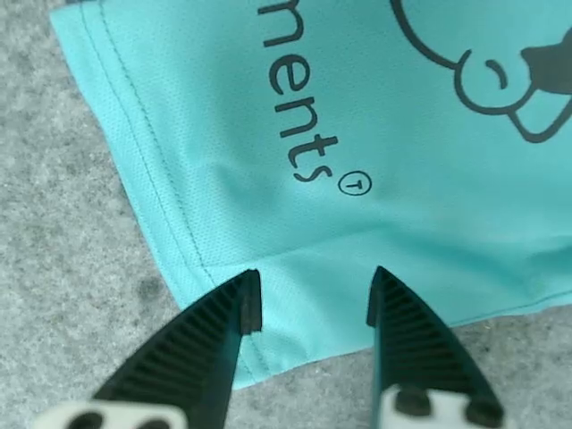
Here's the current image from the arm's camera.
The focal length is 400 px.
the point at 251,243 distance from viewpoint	163 mm.
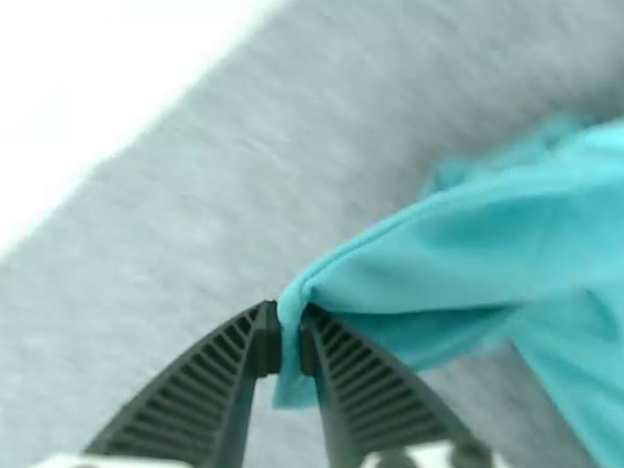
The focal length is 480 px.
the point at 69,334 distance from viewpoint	388 mm.
